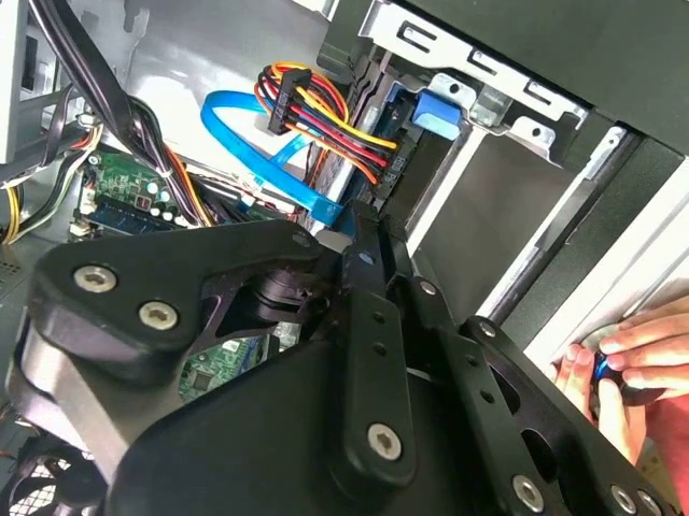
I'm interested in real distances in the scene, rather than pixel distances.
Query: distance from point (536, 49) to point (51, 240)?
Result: approx. 361mm
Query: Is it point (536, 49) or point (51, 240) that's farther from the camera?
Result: point (51, 240)
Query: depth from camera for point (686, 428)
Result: approx. 561mm
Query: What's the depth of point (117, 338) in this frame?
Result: approx. 62mm
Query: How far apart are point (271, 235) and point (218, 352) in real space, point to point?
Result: approx. 310mm
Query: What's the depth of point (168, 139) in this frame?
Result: approx. 309mm
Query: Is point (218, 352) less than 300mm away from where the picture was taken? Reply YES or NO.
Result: NO
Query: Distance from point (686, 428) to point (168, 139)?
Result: approx. 708mm
